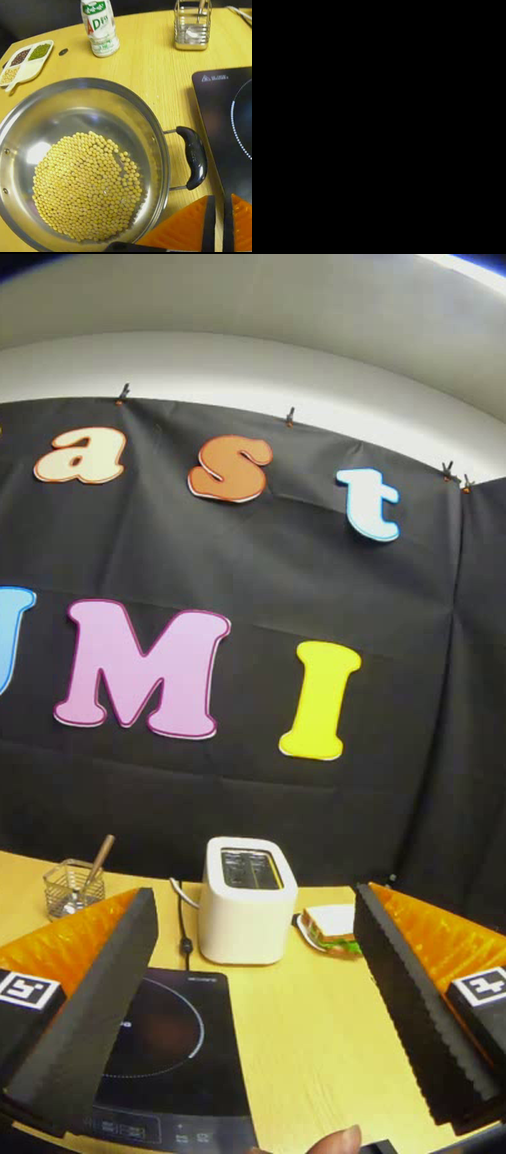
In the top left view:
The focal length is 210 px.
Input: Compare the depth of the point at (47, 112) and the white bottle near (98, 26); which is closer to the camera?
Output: point at (47, 112)
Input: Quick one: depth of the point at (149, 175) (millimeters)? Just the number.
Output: 266
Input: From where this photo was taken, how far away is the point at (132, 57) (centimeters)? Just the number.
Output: 43.4
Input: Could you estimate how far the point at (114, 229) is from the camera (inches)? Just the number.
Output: 9.7
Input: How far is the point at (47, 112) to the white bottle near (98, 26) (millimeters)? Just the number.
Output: 215
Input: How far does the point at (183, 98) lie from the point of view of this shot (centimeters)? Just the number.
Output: 33.0
